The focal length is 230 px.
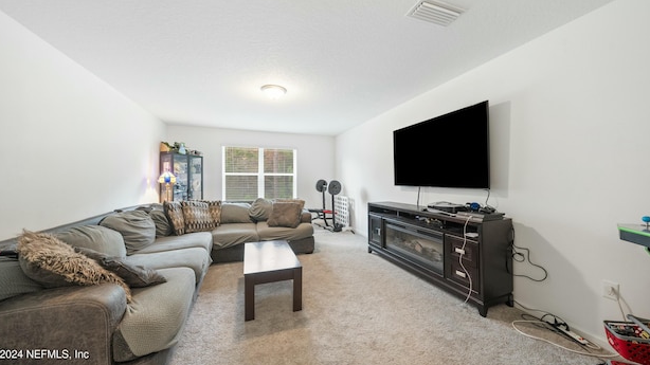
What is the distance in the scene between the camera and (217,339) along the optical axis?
1720 mm

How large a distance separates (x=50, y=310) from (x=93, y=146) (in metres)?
2.23

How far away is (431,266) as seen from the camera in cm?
256

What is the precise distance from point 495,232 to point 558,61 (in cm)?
147

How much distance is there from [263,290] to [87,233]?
1550mm

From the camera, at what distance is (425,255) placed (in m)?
2.71

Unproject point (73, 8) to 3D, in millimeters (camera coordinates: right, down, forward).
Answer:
(-1714, -1187, 1602)

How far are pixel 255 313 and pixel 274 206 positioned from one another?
1994 mm

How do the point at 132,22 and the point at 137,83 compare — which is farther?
the point at 137,83

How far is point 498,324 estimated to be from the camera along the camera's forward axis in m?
1.84

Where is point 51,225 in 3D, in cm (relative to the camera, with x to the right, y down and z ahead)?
(-238, 38, 206)

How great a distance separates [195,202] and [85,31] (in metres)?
2.33

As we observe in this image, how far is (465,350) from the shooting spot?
1.57m

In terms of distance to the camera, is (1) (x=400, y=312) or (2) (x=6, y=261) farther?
(1) (x=400, y=312)

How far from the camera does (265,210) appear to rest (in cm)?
408

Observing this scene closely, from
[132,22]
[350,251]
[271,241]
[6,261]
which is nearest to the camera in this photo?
[6,261]

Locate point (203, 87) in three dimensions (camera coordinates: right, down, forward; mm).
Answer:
(-1549, -1223, 2982)

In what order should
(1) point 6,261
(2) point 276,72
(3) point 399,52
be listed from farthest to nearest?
1. (2) point 276,72
2. (3) point 399,52
3. (1) point 6,261

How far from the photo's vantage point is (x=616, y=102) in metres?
1.52

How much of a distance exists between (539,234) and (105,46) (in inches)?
162

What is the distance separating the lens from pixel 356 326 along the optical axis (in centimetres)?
184

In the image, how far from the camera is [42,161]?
1974 millimetres

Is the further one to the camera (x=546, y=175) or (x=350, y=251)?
(x=350, y=251)
